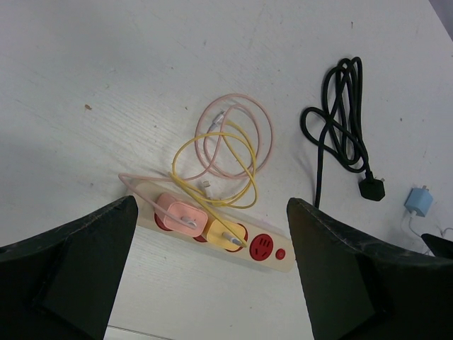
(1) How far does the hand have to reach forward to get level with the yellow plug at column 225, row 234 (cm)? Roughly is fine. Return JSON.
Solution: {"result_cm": 5}
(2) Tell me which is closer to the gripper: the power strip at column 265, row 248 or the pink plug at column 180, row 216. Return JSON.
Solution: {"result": "pink plug"}
